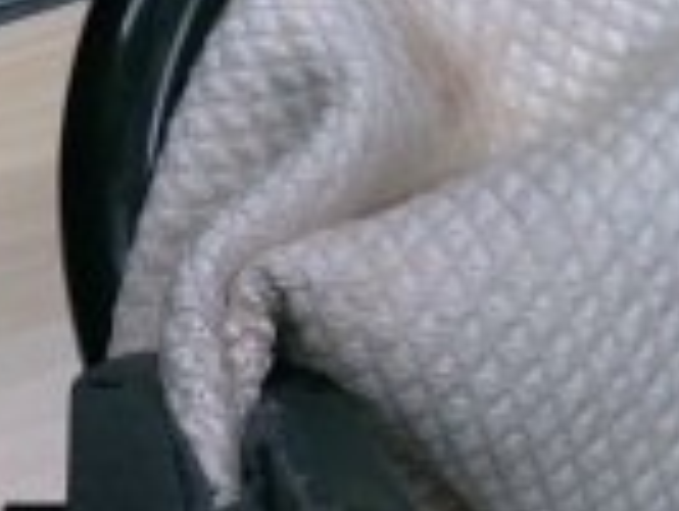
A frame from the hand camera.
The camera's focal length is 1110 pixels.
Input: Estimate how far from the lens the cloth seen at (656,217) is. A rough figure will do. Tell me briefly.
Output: The cloth seen at (656,217) has a depth from the camera of 11 centimeters.
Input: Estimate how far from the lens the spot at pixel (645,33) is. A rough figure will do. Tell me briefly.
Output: The spot at pixel (645,33) has a depth from the camera of 12 centimeters.
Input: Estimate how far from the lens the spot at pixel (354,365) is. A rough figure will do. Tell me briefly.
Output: The spot at pixel (354,365) has a depth from the camera of 10 centimeters.
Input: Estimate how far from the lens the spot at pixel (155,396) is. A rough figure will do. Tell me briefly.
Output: The spot at pixel (155,396) has a depth from the camera of 10 centimeters.
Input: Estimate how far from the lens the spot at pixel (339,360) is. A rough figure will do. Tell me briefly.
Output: The spot at pixel (339,360) has a depth from the camera of 10 centimeters.
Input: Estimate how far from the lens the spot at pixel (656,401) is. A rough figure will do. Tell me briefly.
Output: The spot at pixel (656,401) has a depth from the camera of 11 centimeters.
